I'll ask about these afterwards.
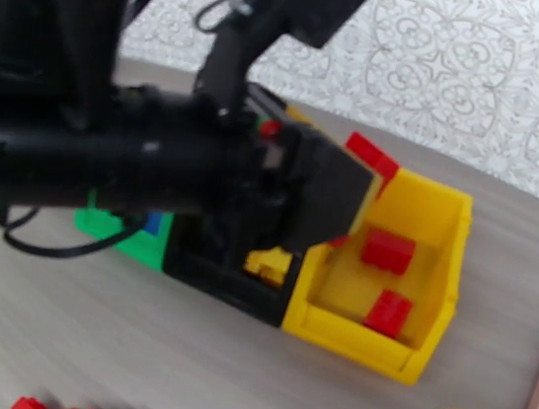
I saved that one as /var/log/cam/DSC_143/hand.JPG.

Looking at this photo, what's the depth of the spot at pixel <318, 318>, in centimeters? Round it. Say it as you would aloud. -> Thirty-one centimetres.
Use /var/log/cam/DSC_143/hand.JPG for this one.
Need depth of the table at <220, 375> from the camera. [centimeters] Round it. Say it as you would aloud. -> Thirty-two centimetres.
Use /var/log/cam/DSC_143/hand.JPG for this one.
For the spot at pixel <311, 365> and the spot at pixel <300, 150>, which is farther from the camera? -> The spot at pixel <311, 365>.
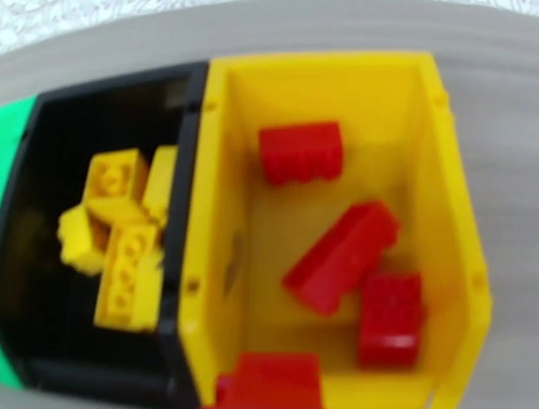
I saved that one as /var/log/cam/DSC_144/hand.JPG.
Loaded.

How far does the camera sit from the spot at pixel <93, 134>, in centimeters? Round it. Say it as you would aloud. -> Twenty-five centimetres.
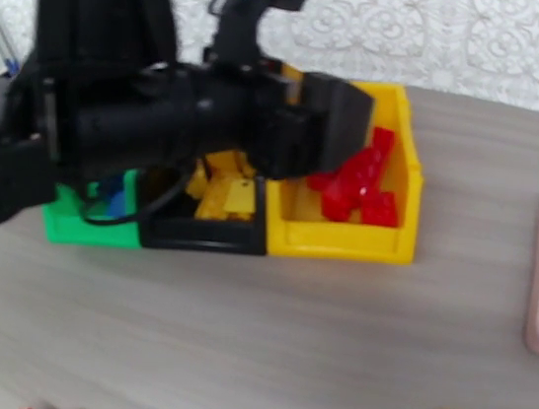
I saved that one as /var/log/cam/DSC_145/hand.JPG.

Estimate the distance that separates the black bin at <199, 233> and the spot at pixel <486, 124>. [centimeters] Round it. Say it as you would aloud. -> Thirty-seven centimetres.
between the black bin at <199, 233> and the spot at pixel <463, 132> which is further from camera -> The spot at pixel <463, 132>.
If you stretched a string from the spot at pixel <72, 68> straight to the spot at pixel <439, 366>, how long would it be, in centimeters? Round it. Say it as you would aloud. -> Thirty-one centimetres.
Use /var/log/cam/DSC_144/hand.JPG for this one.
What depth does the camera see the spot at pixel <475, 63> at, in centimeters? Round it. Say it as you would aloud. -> Twenty-nine centimetres.
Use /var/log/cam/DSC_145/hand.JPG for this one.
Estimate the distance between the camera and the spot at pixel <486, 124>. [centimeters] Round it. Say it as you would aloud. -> Forty-five centimetres.
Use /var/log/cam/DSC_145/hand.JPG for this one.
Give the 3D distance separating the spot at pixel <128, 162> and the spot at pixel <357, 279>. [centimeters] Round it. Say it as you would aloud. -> Twenty-two centimetres.
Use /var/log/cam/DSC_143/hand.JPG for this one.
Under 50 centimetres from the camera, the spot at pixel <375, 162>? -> Yes.
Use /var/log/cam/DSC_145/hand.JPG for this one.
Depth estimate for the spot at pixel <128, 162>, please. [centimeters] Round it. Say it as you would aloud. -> Twenty-one centimetres.
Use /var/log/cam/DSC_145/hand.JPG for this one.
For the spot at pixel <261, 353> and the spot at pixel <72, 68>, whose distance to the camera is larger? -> The spot at pixel <261, 353>.
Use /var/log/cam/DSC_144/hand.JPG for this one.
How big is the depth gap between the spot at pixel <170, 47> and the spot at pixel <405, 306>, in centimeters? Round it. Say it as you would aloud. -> Fourteen centimetres.
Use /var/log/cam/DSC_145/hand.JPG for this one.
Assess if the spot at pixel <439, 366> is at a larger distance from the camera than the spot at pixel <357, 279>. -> No.
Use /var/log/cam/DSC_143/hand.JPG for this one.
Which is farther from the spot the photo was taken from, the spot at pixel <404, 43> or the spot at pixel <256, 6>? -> The spot at pixel <404, 43>.
